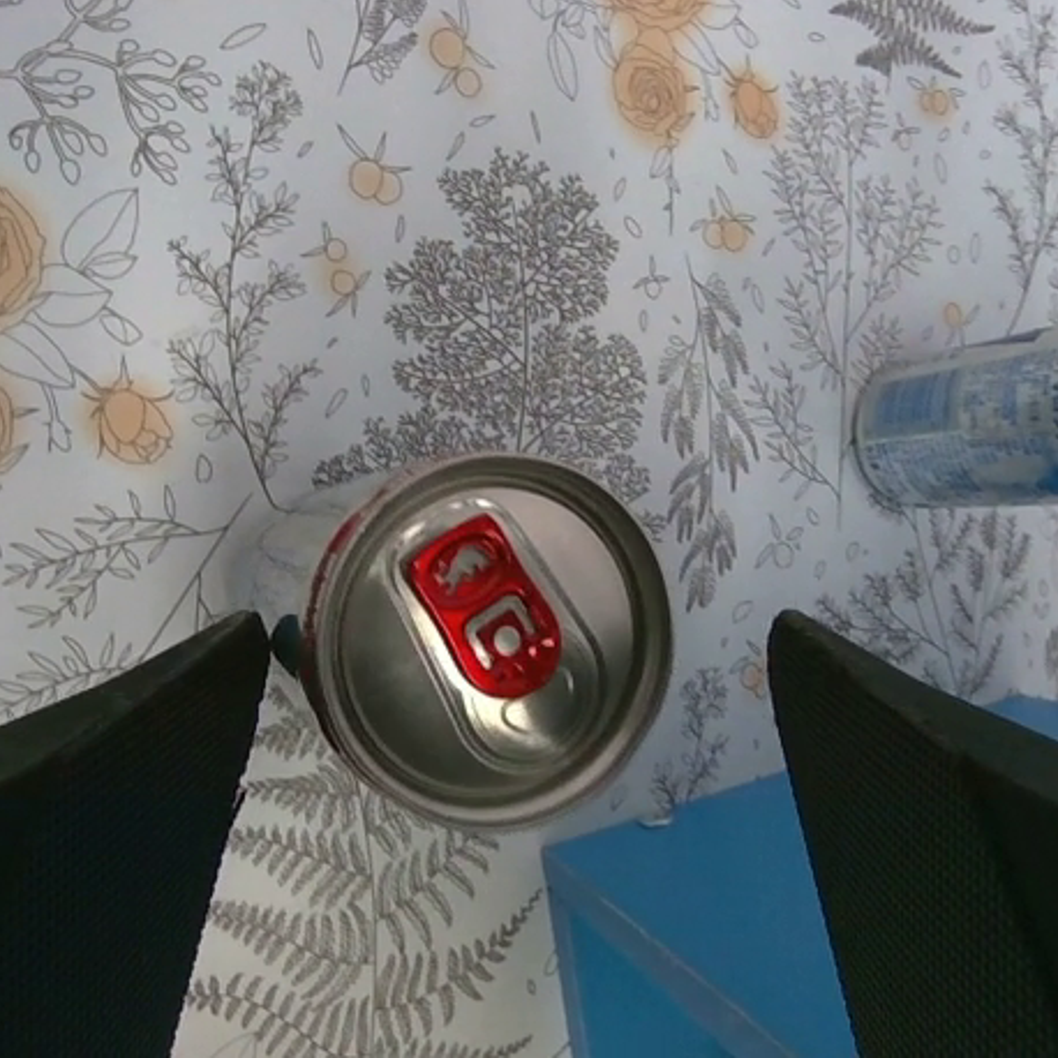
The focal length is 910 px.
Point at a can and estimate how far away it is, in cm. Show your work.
Pixel: (483, 601)
Edge pixels: (400, 473), (575, 804)
Size in the image = √((575 - 400)² + (804 - 473)²) = 374 px
Real size ≈ 5.2 cm
Depth = focal length · real size / size in the image = 910 · 5.2 / 374 = 12.7 cm
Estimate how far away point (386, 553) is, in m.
0.119
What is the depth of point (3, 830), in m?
0.075
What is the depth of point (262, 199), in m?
0.241
